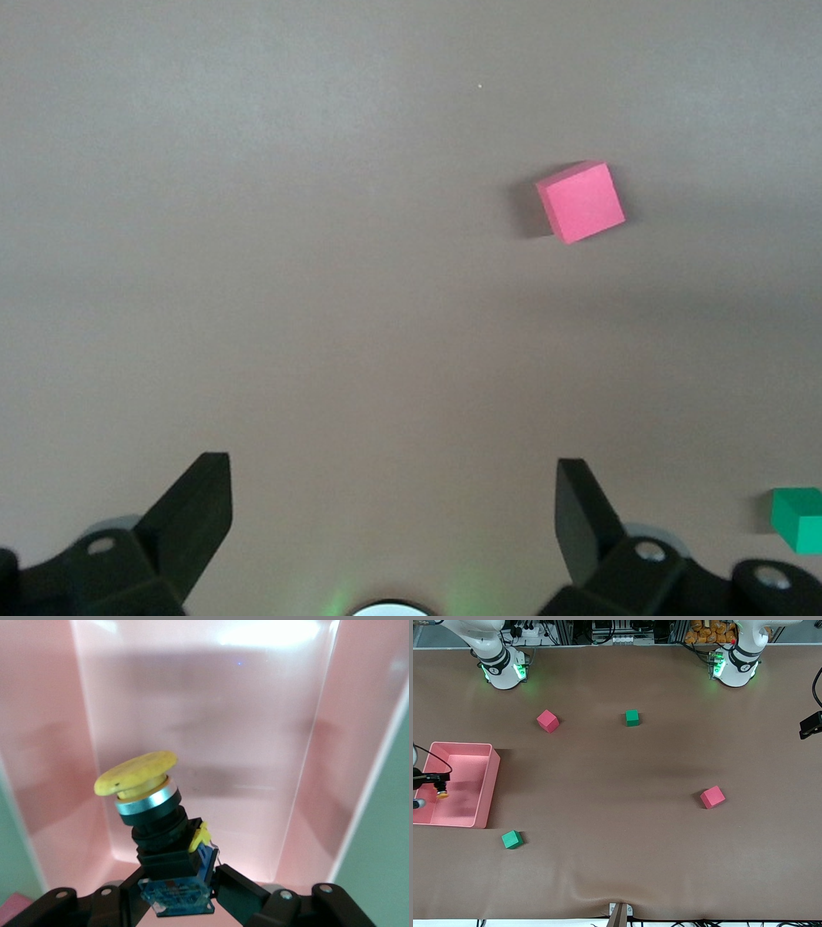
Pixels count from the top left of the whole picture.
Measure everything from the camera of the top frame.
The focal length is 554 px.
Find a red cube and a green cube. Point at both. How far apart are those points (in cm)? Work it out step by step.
Red cube: pixel (580, 203), depth ≈ 51.4 cm
Green cube: pixel (808, 519), depth ≈ 60.1 cm
Offset in the image plane ≈ 43.5 cm
Depth offset = 60.1 − 51.4 = 8.7 cm
Distance = √(offset in the image plane² + depth offset²) = √(43.5² + 8.7²) = 44.4 cm
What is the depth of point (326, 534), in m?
0.684
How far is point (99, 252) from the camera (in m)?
0.605
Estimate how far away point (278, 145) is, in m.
0.569
